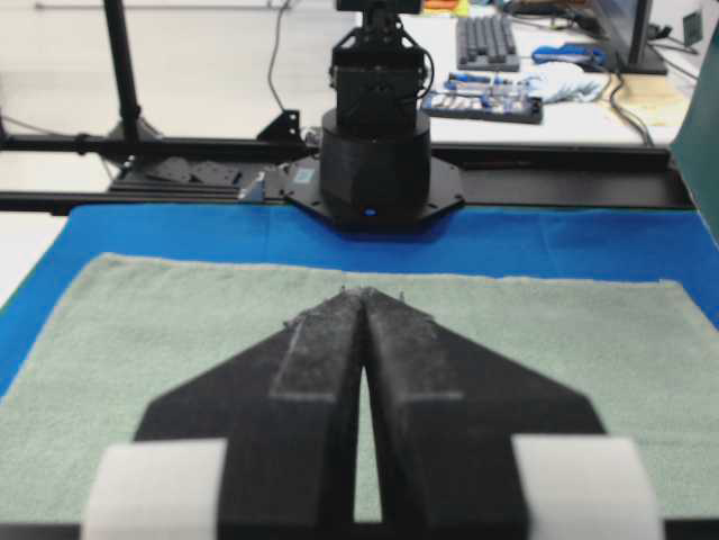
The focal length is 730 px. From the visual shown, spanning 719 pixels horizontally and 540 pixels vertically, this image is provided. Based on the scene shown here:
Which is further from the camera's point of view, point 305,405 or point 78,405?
point 78,405

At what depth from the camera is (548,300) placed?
57.7 centimetres

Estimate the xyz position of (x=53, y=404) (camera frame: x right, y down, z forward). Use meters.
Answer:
(-0.196, 0.080, 0.474)

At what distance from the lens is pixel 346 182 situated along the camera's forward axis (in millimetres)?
677

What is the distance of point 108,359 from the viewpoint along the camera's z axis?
20.23 inches

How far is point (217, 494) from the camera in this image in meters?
0.08

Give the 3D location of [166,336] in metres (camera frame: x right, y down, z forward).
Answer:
(-0.138, 0.041, 0.536)

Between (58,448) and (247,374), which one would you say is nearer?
(247,374)

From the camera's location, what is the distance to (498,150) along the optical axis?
0.81 metres

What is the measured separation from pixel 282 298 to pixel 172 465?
0.50 m

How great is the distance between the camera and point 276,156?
32.48 inches

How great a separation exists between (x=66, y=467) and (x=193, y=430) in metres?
0.39

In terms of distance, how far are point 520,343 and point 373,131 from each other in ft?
0.80

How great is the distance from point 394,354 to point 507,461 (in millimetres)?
33

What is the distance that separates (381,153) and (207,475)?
0.59m

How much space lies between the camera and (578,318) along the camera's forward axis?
1.828ft

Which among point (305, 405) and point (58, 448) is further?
point (58, 448)

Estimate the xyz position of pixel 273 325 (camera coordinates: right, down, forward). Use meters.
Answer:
(-0.061, 0.034, 0.549)

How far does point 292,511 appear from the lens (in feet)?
0.25

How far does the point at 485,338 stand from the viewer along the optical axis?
0.53 m
